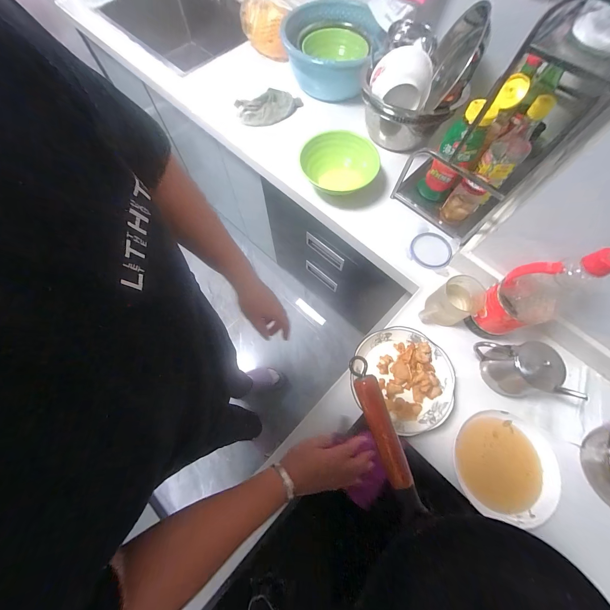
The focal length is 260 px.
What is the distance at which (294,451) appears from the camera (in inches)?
17.35

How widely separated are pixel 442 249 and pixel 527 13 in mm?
549

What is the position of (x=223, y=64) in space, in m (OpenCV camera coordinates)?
(-0.278, -0.822, 0.888)

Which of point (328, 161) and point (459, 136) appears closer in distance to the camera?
point (459, 136)

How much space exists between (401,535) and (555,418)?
40.5 cm

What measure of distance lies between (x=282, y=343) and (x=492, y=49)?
1.305 metres

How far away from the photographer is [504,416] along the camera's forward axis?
49.3cm

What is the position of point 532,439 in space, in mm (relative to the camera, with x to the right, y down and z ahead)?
(422, 249, 481)

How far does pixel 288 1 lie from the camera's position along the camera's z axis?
0.810 metres

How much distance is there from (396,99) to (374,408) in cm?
71.0

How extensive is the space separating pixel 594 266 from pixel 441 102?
493 millimetres

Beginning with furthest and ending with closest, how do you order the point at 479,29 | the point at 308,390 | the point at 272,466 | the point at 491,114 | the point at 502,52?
the point at 308,390, the point at 502,52, the point at 479,29, the point at 491,114, the point at 272,466

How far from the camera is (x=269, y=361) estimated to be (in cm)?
140.4

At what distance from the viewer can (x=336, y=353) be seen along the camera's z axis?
137.1 centimetres

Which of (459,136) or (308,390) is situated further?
(308,390)

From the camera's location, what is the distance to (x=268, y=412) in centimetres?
124.7

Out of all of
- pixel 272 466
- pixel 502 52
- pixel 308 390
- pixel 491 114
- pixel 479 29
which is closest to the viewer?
pixel 272 466

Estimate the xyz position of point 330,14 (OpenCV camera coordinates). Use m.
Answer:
(0.079, -0.889, 0.796)

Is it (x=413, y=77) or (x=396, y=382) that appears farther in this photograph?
(x=413, y=77)

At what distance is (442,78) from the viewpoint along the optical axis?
65.7 centimetres

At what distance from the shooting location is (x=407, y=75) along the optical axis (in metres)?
0.602

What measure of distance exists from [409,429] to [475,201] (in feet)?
1.692

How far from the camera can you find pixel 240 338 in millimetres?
1381
